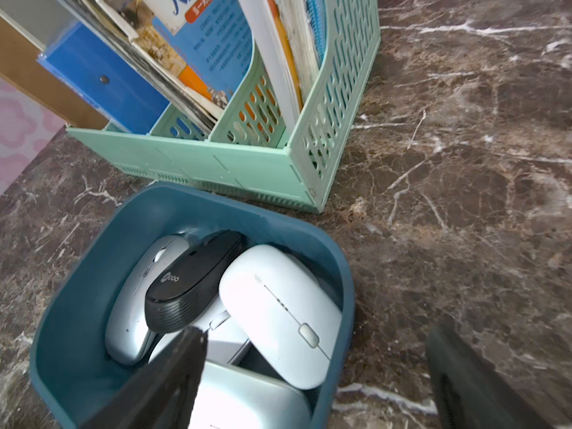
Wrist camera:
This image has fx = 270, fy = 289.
Q1. What is the separation between the fingertips and the white mouse at (280,306)? Measure in millimetres.
A1. 103 mm.

Q2. gripper pushed 200 mm where it points... still short of the silver-grey mouse at (129,337)?
A2. No.

Q3. In image terms, is the silver-grey mouse at (129,337) left of the end effector?
A3. Yes.

